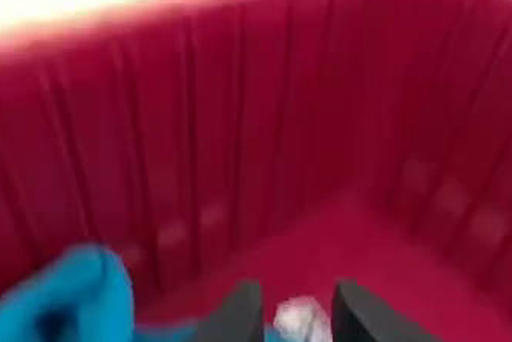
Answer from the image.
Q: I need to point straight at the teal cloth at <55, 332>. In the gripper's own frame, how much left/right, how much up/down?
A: 0.106 m to the left / 0.082 m down
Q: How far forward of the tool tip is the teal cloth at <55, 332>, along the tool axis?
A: approx. 0.114 m
